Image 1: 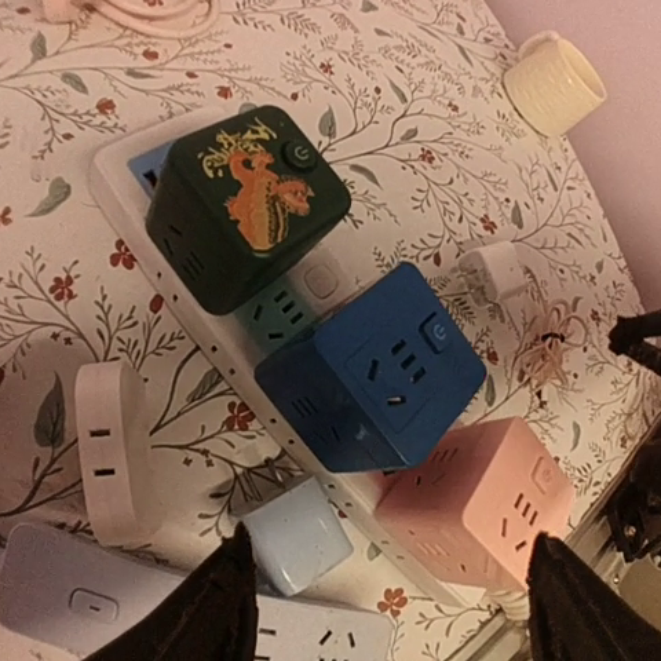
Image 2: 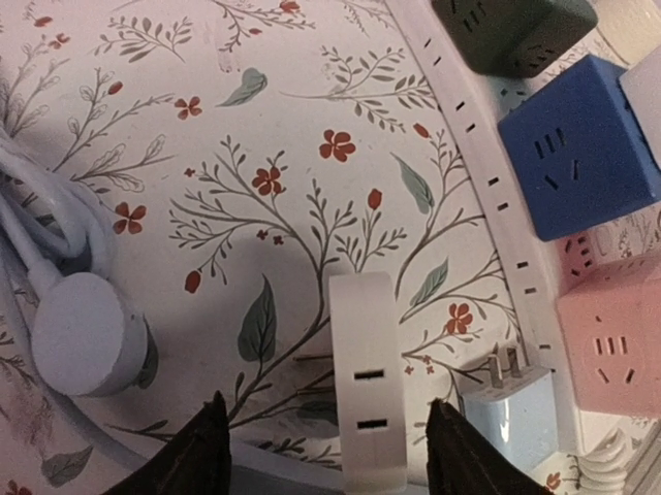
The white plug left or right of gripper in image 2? Left
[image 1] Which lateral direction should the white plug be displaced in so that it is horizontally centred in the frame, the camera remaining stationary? Left
